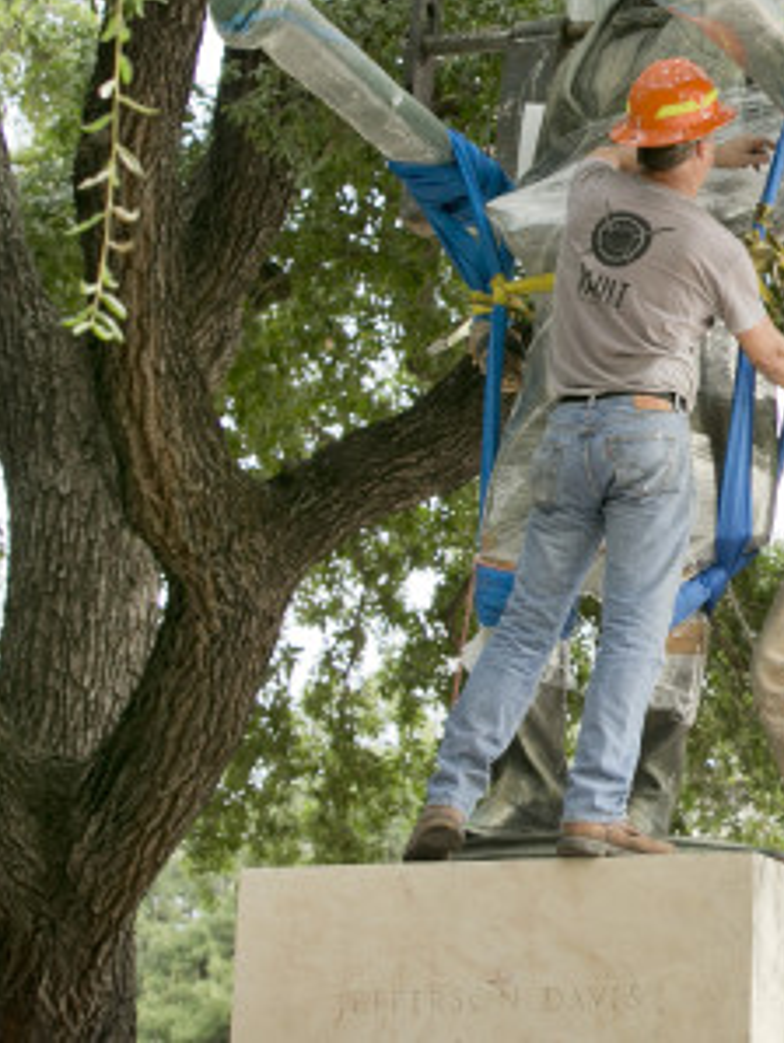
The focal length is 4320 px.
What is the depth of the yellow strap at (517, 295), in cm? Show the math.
Opposite edges: (469, 296), (552, 288)
Physical size ≈ 21.0 cm
Apparent size = √((552 − 469)² + (296 − 288)²) = 83 px
Distance from the camera = focal length × physical size / apparent size = 4320 × 21.0 / 83 = 1093.0 cm
